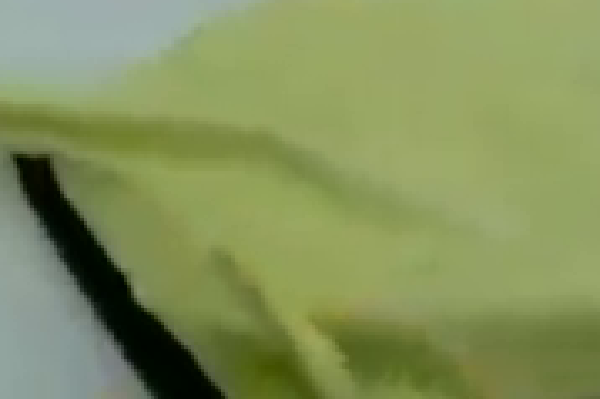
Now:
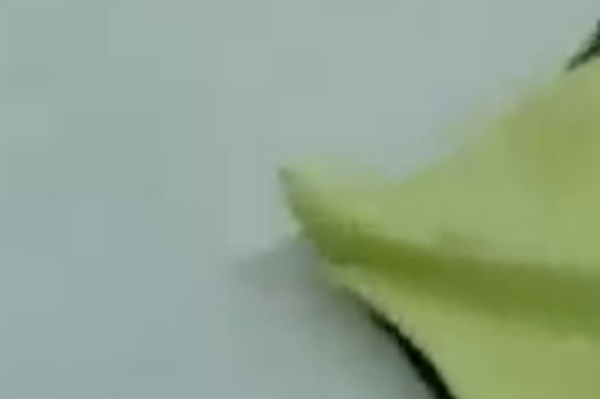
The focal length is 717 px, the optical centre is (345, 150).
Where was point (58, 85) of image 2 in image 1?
out of view
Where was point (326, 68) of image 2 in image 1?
[63, 42]
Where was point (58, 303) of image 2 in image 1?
out of view
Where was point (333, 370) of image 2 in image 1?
out of view
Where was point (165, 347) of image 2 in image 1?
out of view
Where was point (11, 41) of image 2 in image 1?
out of view
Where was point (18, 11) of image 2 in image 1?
out of view
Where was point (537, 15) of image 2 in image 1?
out of view
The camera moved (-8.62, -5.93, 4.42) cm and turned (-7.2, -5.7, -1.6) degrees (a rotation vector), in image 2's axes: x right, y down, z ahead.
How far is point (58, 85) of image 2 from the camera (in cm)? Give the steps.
Same point in image 1: out of view, so can't triangulate
Depth by eye ~ 26.5 cm
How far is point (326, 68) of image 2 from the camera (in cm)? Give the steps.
Same point in image 1: (63, 42)
Lens distortion: too large to triangulate
Depth by eye ~ 25.5 cm
